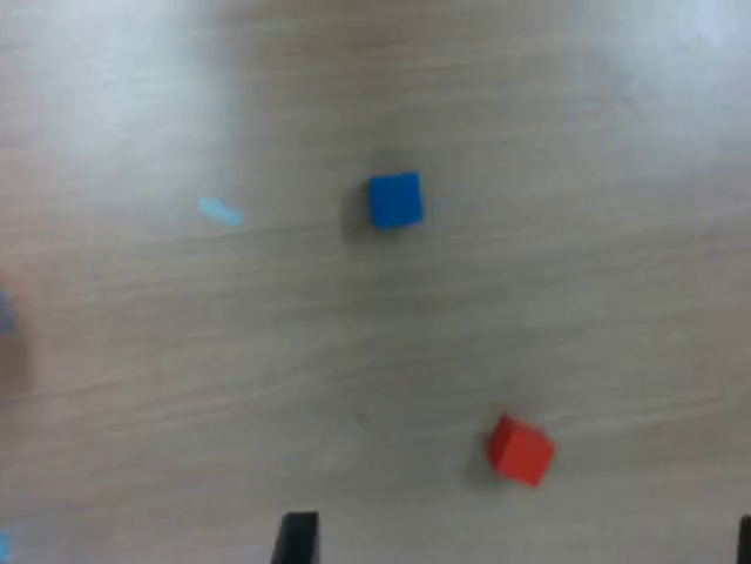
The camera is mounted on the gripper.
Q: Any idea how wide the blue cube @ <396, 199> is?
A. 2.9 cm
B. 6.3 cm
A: A. 2.9 cm
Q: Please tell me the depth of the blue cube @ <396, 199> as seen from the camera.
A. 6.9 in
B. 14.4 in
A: B. 14.4 in
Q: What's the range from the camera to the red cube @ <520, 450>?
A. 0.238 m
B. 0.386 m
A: B. 0.386 m
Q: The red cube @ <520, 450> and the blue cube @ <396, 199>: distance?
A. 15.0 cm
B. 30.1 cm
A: A. 15.0 cm
